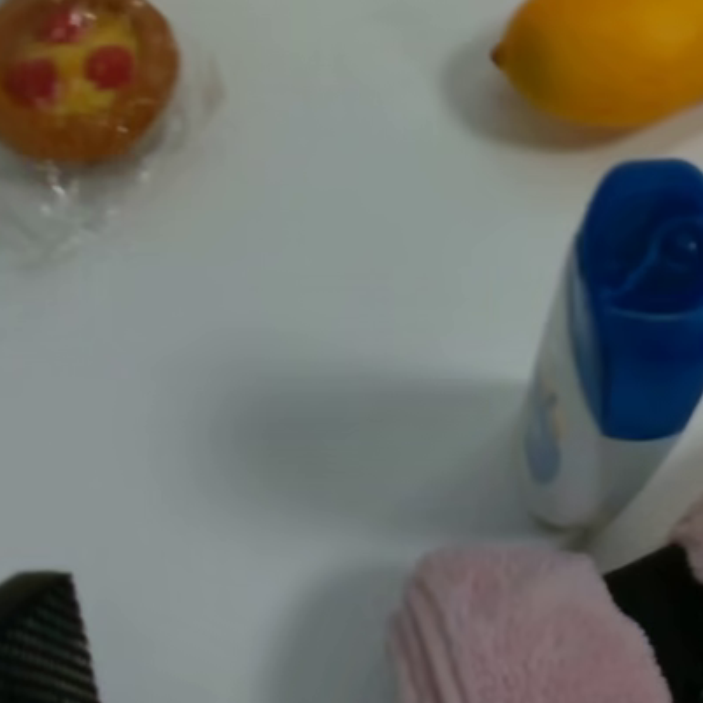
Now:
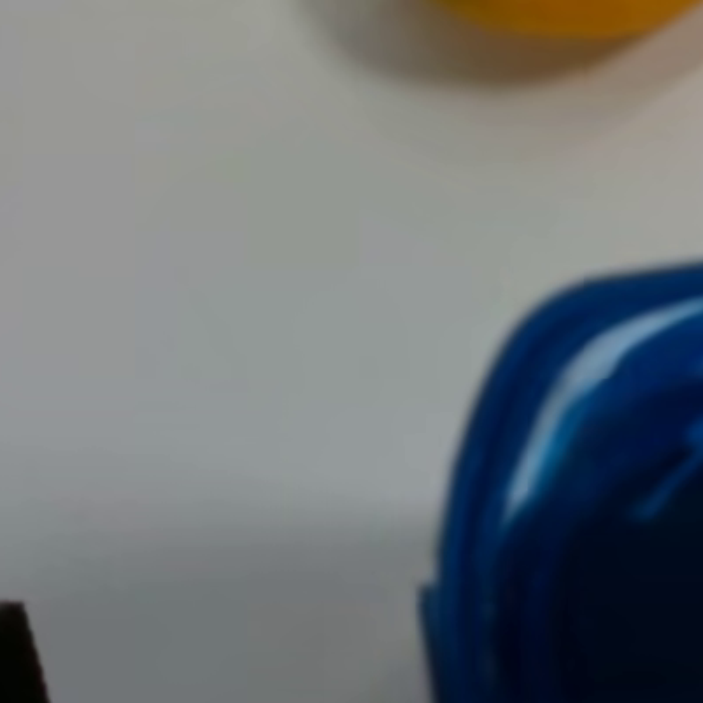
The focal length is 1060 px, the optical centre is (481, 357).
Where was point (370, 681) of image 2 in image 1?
[450, 464]
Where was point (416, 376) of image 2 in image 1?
[473, 324]
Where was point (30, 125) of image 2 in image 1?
[279, 190]
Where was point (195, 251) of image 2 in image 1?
[363, 257]
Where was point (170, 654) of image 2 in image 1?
[351, 448]
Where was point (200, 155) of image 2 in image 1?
[366, 210]
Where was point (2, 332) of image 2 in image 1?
[265, 290]
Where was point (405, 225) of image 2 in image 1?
[469, 251]
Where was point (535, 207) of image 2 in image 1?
[534, 247]
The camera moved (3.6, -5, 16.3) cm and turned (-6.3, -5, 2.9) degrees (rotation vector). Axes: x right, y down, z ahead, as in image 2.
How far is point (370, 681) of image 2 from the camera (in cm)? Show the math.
Same point in image 1: (450, 464)
Lens distortion: small
Without the rotation = (450, 464) rotated by (6.3, 5, -2.9) degrees = (545, 346)
Shift in y = 346 − 681 = -335 px
Pixels from centre = 346 − 357 = -11 px
Depth = (focal length × move down − pixels from centre × move ahead) ÷ shift = (1060 × (-5) − (-11) × 16.3) ÷ (-335) = (-5300 − (-179.3)) ÷ (-335) = -5120.7 ÷ (-335) = 15.3 cm
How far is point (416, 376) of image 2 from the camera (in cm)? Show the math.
Same point in image 1: (473, 324)
Lens distortion: small
Without the rotation = (473, 324) rotated by (6.3, 5, -2.9) degrees = (561, 204)
Shift in y = 204 − 376 = -172 px
Pixels from centre = 204 − 357 = -153 px
Depth = (focal length × move down − pixels from centre × move ahead) ÷ shift = (1060 × (-5) − (-153) × 16.3) ÷ (-172) = (-5300 − (-2493.9)) ÷ (-172) = -2806.1 ÷ (-172) = 16.3 cm
